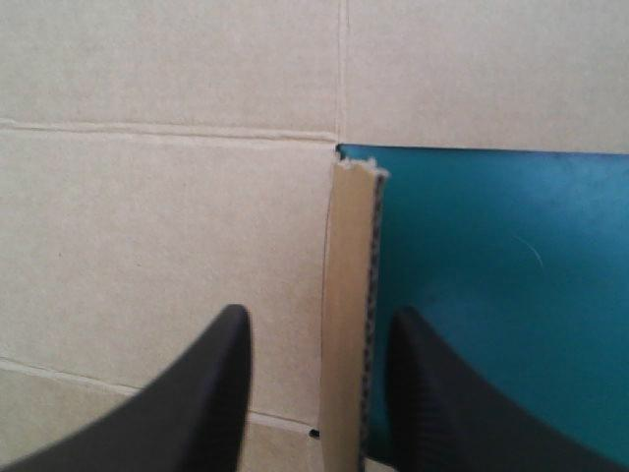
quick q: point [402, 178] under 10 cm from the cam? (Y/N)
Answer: N.
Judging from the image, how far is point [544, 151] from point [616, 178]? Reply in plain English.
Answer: It's about 2.0 cm.
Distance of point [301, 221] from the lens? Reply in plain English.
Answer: 16.8 cm, roughly.
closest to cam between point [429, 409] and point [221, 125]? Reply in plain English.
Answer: point [429, 409]
